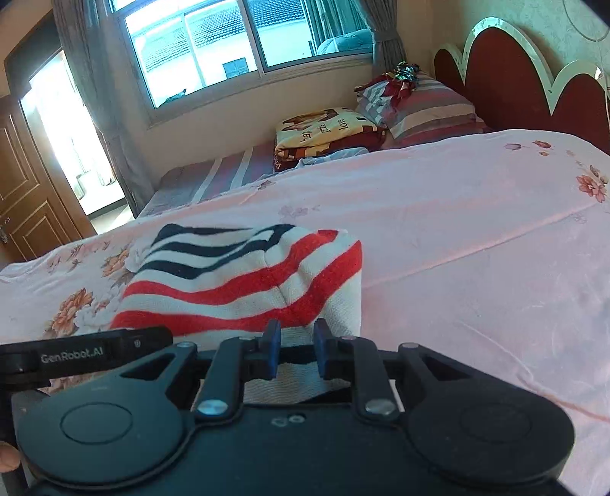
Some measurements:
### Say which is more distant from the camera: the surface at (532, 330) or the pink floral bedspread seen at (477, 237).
The pink floral bedspread seen at (477, 237)

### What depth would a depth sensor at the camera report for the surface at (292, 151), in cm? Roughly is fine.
Approximately 116 cm

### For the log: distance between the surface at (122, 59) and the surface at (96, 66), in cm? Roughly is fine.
Approximately 20 cm

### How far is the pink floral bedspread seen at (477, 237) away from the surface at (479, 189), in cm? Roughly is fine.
Approximately 10 cm

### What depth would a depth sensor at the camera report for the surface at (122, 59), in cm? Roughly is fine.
Approximately 128 cm

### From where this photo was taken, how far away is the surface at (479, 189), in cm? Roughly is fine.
Approximately 30 cm

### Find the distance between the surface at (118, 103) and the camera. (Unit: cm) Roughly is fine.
Approximately 144 cm

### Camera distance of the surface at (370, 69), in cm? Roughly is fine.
Approximately 148 cm

